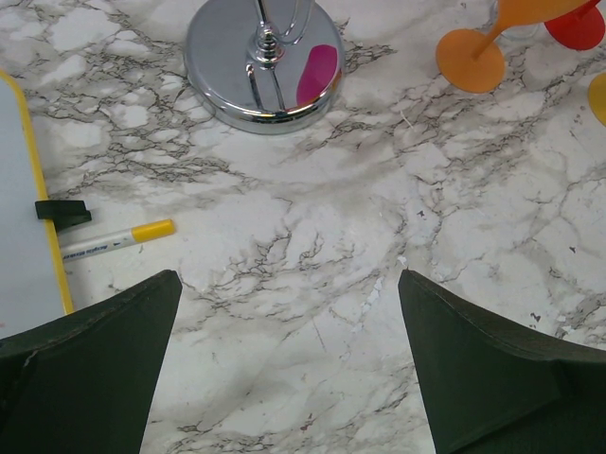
[INFO] the spot at pixel (31, 28) depth value: 32.4 centimetres
[INFO] the spot at pixel (300, 37) depth value: 33.7 centimetres
[INFO] the spot at pixel (168, 150) depth value: 31.6 centimetres
[INFO] the spot at pixel (97, 142) depth value: 31.0 centimetres
[INFO] the spot at pixel (155, 354) depth value: 12.6 centimetres
[INFO] the spot at pixel (325, 26) depth value: 34.6 centimetres
